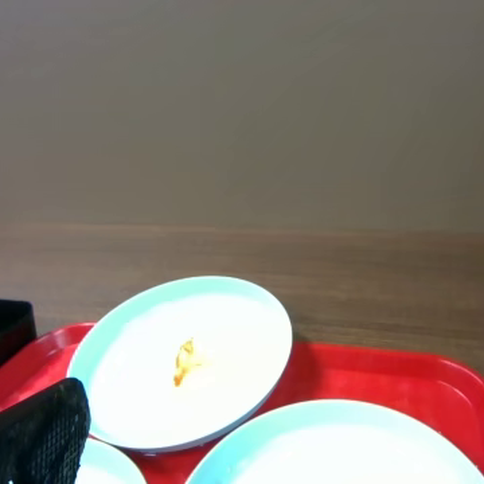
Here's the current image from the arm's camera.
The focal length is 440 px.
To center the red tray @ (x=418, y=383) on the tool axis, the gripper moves 95 mm right and 176 mm down.
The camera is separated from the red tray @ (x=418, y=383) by 345 mm.
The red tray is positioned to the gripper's right.
